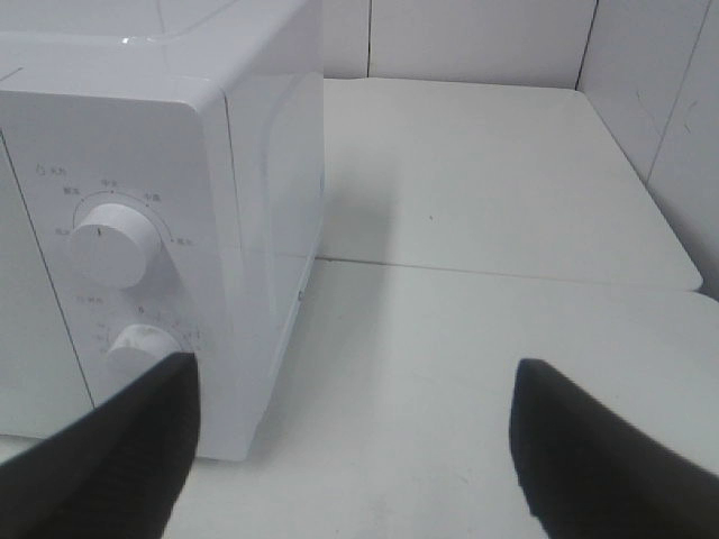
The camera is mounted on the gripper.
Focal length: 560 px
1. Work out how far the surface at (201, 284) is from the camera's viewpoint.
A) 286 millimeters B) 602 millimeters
A
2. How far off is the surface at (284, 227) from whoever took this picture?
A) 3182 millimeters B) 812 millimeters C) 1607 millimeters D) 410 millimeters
D
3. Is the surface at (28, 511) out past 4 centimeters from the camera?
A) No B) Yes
B
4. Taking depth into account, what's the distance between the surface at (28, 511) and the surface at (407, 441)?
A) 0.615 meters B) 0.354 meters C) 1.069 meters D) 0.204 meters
B
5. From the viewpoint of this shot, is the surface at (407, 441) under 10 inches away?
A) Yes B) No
B
